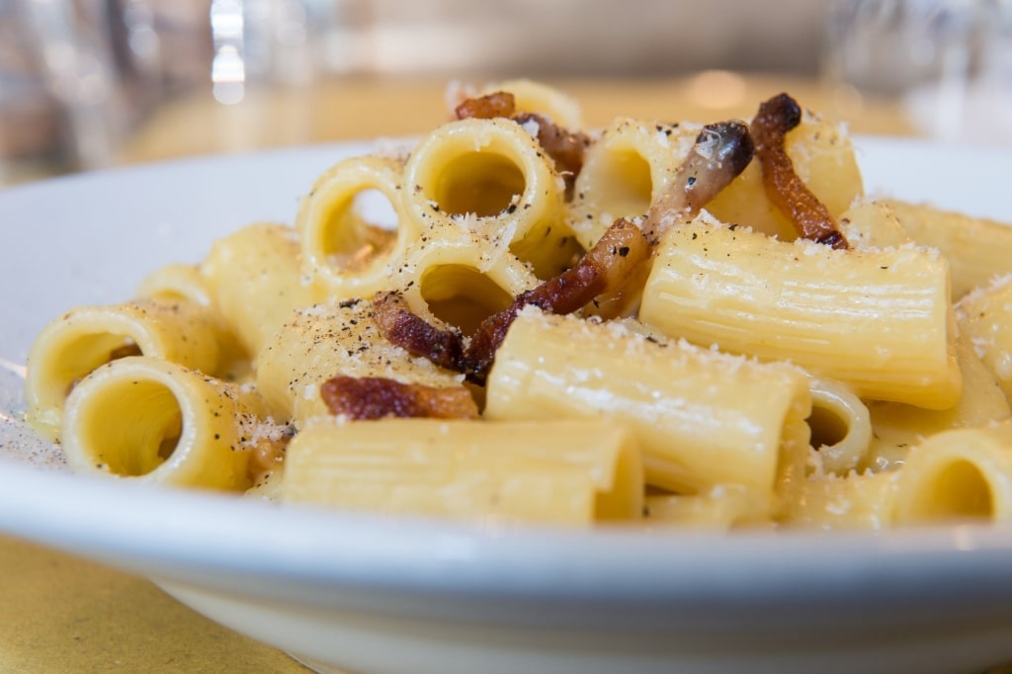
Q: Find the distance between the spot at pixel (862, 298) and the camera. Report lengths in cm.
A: 23.7
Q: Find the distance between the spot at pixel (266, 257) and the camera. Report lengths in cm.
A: 29.4
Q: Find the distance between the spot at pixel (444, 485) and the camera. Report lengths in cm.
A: 20.5
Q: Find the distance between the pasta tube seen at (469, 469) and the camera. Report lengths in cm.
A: 20.6
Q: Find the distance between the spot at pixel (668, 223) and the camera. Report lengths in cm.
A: 25.2
